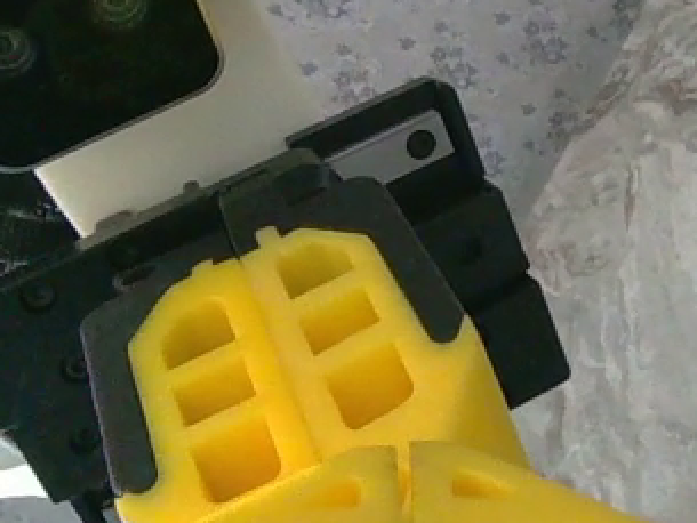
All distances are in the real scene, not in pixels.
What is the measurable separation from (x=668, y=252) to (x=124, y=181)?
46.8 cm

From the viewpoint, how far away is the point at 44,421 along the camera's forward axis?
164 mm

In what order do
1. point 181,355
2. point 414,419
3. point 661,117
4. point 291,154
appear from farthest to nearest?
point 661,117 > point 291,154 > point 181,355 > point 414,419

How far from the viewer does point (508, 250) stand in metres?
0.179

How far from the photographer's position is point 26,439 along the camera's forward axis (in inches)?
6.47

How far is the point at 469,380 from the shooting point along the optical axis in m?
0.114

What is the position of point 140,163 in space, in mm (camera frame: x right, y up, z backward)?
(-38, 18, -165)

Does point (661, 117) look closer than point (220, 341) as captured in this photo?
No

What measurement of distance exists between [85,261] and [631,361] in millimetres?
466

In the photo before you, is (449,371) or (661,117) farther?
(661,117)

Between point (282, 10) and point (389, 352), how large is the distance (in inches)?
24.66

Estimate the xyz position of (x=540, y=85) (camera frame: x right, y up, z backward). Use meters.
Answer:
(0.171, 0.157, -0.775)

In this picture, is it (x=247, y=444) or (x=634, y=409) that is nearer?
(x=247, y=444)

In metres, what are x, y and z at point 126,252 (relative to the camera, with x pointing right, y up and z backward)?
(-0.038, 0.002, -0.156)

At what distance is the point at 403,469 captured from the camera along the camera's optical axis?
0.087 m

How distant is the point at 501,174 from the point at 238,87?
2.160 feet

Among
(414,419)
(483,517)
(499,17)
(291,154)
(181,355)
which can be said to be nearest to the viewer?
(483,517)

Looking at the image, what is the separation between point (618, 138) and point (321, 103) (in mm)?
243

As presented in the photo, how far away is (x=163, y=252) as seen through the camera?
0.157 metres

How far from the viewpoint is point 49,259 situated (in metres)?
0.160

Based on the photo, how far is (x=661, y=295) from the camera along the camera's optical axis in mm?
556

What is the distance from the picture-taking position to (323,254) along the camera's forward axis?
13.6 centimetres

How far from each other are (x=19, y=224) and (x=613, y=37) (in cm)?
66.2
